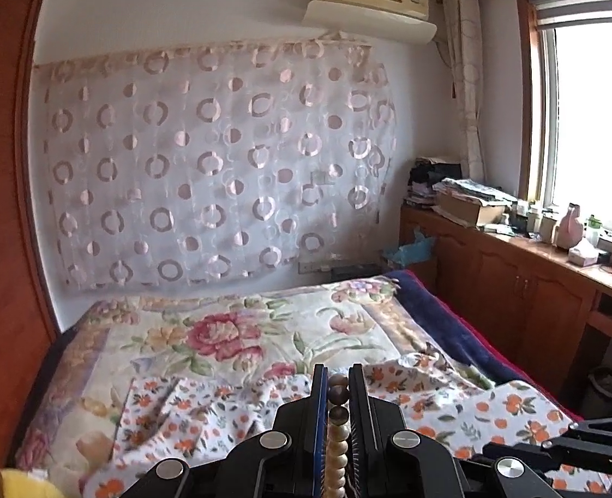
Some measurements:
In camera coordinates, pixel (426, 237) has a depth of 2.03 m.
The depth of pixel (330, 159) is 2.08 m.
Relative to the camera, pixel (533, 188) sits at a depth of 1.67 m.
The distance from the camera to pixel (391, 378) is 0.84 m.
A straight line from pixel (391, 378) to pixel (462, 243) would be 1.18 m long.
